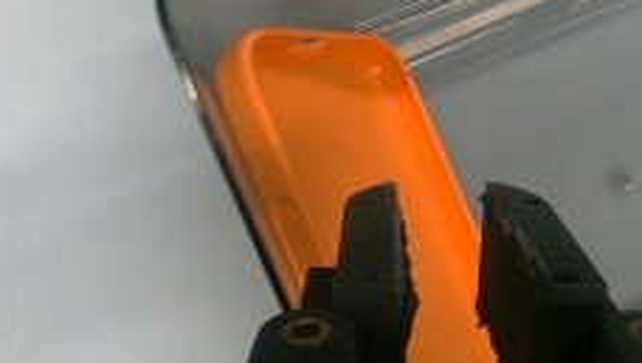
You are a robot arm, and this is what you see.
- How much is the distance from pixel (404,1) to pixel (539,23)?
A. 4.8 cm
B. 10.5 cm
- A. 4.8 cm
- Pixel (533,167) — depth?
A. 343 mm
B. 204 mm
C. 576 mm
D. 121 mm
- B. 204 mm
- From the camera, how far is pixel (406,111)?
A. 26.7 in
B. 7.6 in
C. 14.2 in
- B. 7.6 in
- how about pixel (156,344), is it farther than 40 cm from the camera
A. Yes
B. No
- B. No
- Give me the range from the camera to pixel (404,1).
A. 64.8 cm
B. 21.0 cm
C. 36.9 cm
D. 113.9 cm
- B. 21.0 cm
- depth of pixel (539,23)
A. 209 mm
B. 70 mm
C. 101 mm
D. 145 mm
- A. 209 mm
